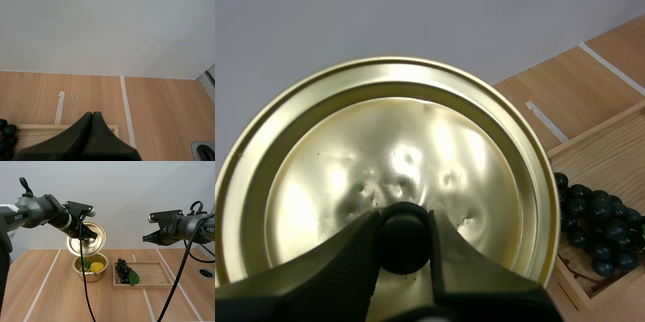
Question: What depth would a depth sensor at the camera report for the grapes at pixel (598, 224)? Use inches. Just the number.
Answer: 10.1

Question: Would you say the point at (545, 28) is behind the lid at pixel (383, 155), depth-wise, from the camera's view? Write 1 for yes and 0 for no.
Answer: 1

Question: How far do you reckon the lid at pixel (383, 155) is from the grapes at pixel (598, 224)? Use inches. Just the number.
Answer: 8.9

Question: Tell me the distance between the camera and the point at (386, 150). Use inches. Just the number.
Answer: 6.5

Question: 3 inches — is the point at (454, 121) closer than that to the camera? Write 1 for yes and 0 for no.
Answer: 0

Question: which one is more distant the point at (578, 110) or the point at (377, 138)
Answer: point at (578, 110)

